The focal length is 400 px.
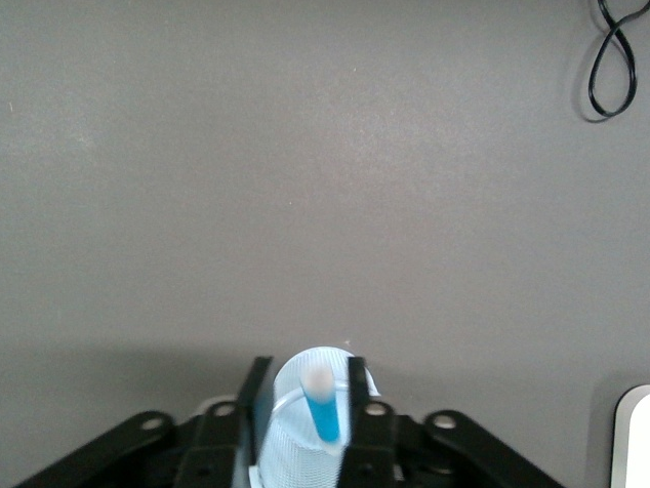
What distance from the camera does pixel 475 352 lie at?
1.037 feet

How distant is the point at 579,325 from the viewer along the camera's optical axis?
12.64 inches

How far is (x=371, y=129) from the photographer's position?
311 mm

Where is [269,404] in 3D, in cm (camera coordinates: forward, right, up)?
(15.5, -2.2, -6.3)

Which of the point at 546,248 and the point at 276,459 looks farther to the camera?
the point at 546,248

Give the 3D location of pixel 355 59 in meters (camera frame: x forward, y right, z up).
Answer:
(0.311, 0.024, 0.145)

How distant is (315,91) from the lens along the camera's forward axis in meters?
0.309

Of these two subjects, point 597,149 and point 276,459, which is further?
point 597,149

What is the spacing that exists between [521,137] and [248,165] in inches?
8.63

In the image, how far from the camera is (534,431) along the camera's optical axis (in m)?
0.319

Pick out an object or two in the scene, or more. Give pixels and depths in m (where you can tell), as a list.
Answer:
- blue marker [324, 414]: 0.230 m
- pale blue cup [294, 440]: 0.272 m
- black cable [615, 59]

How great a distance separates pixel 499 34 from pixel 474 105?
0.203ft

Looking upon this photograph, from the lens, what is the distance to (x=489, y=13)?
317 millimetres

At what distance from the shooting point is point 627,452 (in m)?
0.311

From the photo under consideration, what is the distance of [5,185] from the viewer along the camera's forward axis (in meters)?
0.295

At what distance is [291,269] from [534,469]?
23.2cm

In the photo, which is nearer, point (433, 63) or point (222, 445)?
point (222, 445)

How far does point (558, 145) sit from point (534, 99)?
41 mm
